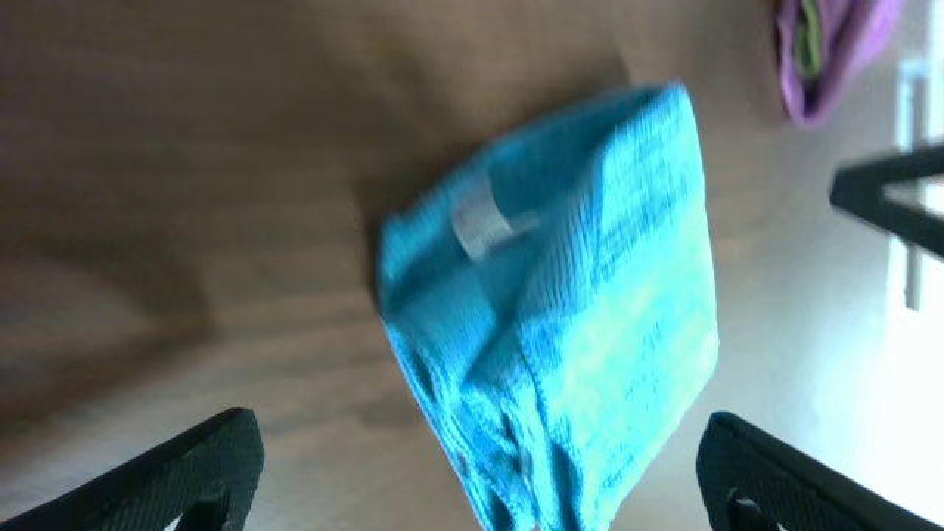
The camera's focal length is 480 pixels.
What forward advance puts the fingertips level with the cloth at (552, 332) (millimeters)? 41mm.
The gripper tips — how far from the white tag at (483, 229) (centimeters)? 7.2cm.
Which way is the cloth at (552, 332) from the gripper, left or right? Right.
